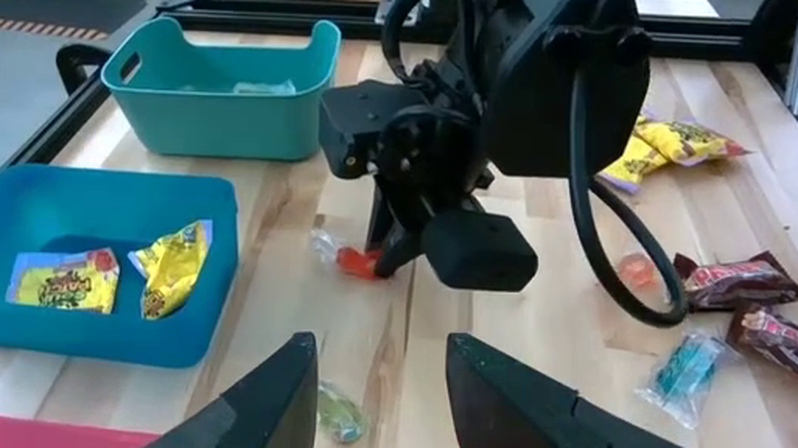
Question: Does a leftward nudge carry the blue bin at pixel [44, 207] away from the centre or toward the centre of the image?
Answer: away from the centre

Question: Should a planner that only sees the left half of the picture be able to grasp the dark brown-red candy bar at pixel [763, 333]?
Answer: no

